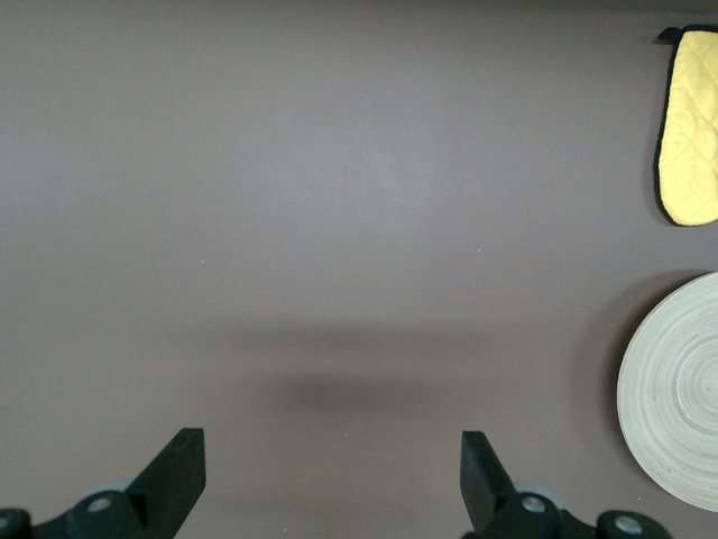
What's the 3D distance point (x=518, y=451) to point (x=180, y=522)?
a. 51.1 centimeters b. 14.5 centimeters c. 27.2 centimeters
a
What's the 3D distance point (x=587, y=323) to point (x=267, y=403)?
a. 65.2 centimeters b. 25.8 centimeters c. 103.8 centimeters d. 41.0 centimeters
d
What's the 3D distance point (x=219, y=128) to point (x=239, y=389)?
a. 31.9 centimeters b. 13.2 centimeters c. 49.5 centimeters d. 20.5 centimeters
a
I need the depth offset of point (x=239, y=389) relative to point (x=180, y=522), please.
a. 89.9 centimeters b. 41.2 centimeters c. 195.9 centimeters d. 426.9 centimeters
b
